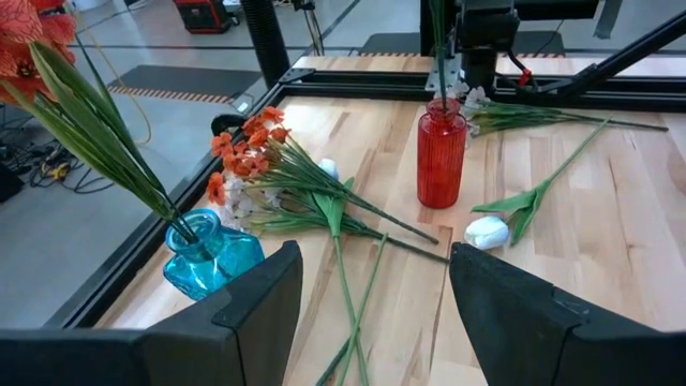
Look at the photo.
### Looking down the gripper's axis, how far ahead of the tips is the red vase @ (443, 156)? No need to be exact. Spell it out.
two hundred seventy-nine millimetres

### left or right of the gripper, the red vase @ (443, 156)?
right

